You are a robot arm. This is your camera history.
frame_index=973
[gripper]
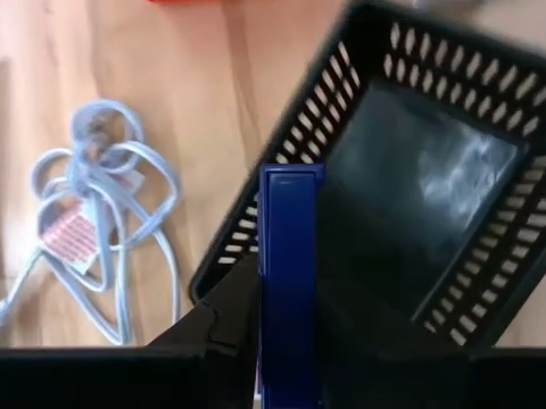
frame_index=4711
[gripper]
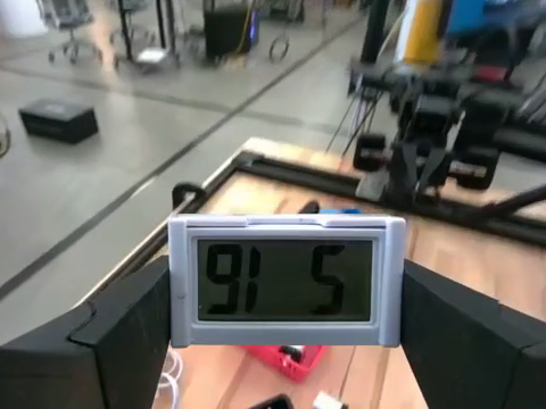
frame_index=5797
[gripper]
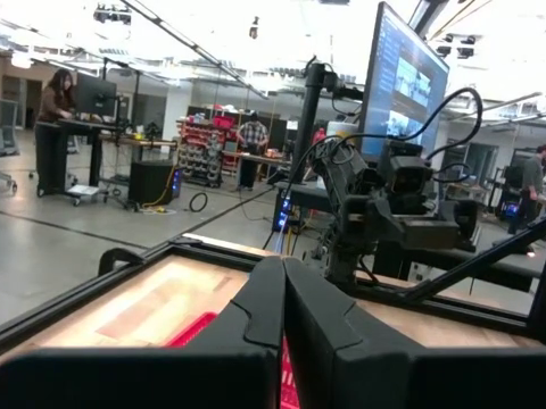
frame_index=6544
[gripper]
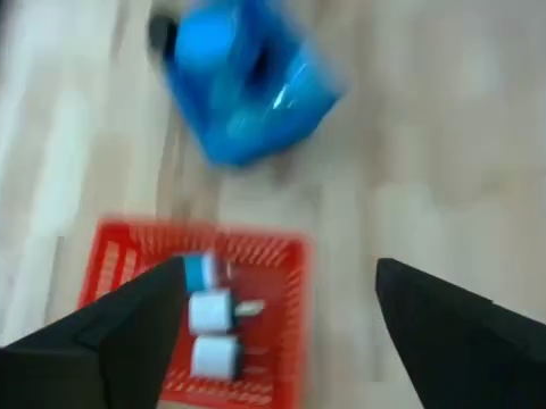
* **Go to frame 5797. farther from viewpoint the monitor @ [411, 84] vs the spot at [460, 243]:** the monitor @ [411, 84]
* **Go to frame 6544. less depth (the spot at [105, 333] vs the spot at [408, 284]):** the spot at [105, 333]
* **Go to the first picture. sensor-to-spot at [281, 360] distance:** 8.4 centimeters
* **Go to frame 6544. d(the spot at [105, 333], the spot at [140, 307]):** 1.2 centimeters
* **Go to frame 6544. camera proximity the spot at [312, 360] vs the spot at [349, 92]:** the spot at [312, 360]
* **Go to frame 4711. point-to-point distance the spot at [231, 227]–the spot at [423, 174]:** 51.5 centimeters
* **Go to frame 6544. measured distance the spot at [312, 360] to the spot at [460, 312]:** 22.2 centimeters
